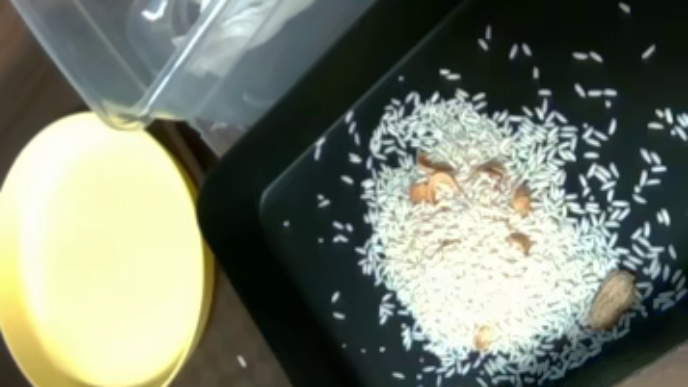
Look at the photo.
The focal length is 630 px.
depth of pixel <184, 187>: 36.4 cm
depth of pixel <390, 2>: 28.6 cm
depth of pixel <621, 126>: 26.4 cm
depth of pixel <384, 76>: 31.9 cm
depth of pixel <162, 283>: 38.2 cm
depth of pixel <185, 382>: 37.3 cm
